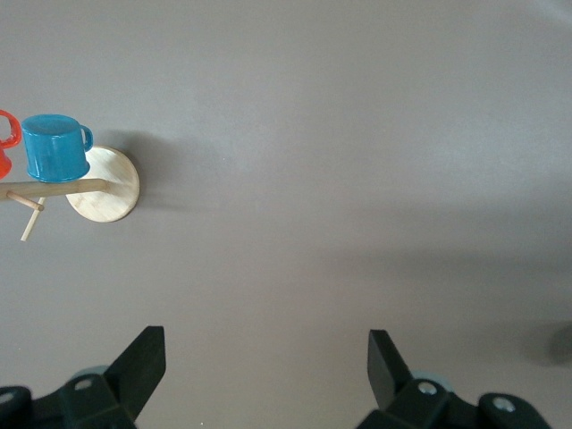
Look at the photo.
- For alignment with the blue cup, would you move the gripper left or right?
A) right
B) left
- B
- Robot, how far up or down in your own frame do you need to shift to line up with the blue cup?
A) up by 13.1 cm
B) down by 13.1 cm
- A
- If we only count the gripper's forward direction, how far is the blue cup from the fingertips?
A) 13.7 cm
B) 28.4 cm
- B
